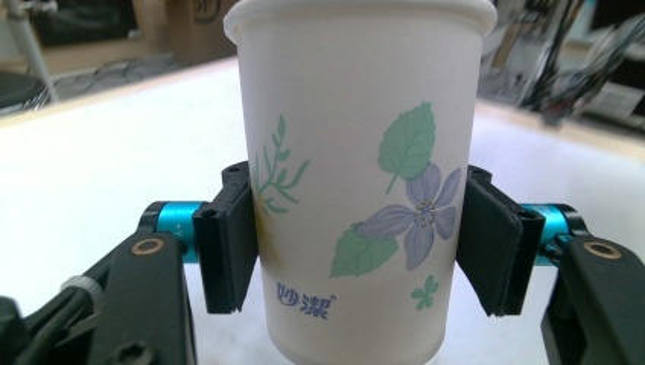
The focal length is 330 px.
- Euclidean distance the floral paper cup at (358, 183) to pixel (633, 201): 12.0 inches
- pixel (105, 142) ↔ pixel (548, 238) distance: 11.3 inches
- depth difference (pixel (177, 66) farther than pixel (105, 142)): 80.3 inches
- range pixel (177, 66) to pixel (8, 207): 95.0 inches
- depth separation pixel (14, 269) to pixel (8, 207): 1.3 inches
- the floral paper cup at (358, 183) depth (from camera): 2.6 inches
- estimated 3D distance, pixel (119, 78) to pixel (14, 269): 89.2 inches
